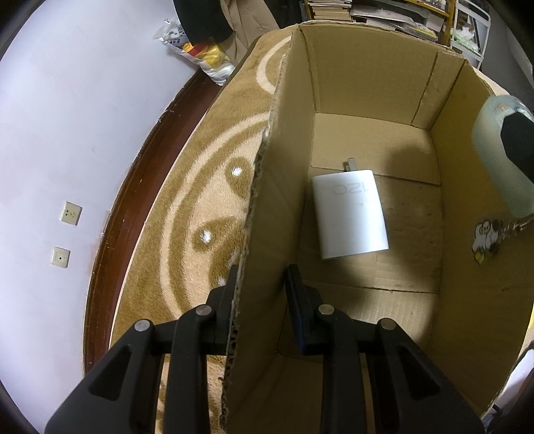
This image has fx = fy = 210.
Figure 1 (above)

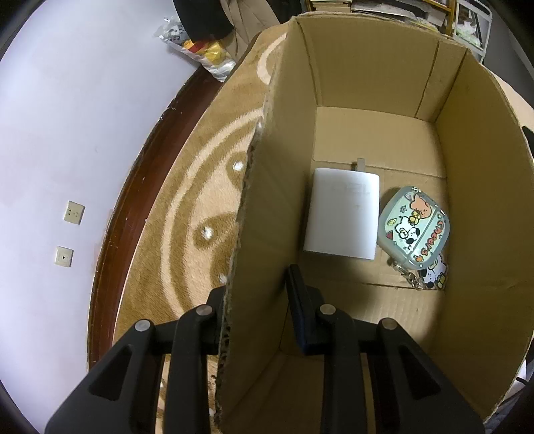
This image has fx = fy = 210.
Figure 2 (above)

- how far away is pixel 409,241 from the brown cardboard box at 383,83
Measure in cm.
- 13.7 cm.
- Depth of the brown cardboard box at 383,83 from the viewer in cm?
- 13.1 cm.
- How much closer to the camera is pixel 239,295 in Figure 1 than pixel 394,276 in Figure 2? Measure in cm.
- 6.8 cm.
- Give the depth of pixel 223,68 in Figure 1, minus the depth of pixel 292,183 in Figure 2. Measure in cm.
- 69.6 cm.
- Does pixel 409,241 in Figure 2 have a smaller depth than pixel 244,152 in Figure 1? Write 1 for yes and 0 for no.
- 1
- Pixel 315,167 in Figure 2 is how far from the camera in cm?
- 17.3 cm.
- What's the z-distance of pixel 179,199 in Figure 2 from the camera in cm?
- 23.0 cm.
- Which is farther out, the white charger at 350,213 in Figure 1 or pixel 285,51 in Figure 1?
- Pixel 285,51 in Figure 1.
